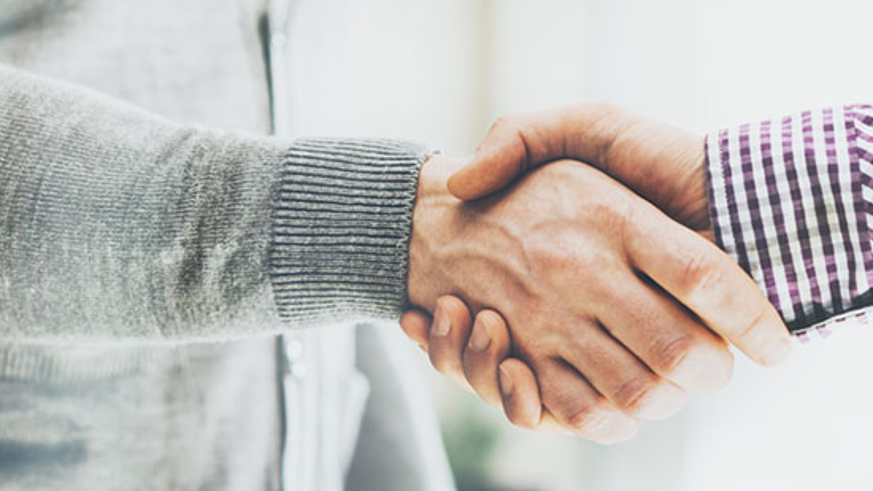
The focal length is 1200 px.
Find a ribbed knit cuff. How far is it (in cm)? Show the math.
Position in the image: (343, 229)
Opposite edges: (321, 321), (364, 140)
Size in pixels = sqrt((364 - 321)^2 + (321 - 140)^2) = 186 px
Real size: about 8.5 cm
Distance = focal length * real size / size in pixels = 1200 * 8.5 / 186 = 54.8 cm
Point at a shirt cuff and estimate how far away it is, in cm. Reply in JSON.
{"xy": [818, 212], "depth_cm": 55.9}
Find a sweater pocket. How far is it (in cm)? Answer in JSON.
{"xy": [99, 475], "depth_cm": 61.5}
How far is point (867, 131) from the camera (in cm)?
56.6
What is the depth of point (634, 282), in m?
0.570
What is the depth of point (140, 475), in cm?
62.9
